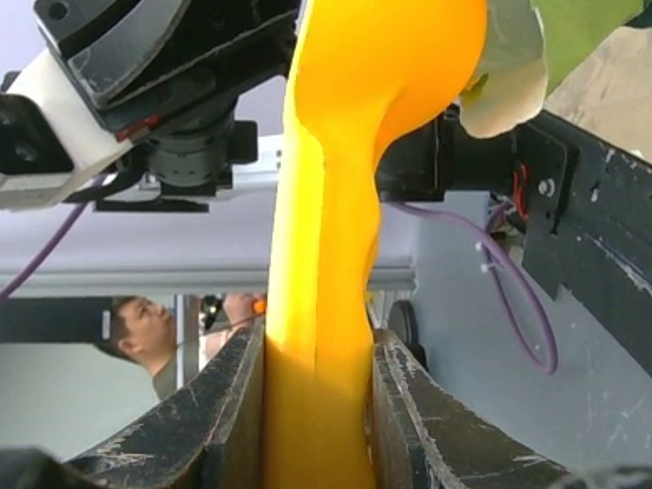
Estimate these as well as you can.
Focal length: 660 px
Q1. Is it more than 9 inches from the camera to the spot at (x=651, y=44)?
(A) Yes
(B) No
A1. A

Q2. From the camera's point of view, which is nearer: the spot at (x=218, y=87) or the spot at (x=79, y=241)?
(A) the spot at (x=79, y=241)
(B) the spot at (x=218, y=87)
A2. B

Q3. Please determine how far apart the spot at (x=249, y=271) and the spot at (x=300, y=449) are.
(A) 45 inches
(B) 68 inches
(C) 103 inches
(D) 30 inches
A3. D

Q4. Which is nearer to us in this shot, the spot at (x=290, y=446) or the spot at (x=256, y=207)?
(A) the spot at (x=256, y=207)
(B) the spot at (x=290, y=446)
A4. B

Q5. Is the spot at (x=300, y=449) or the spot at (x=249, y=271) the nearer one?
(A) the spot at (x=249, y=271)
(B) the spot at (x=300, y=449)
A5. B

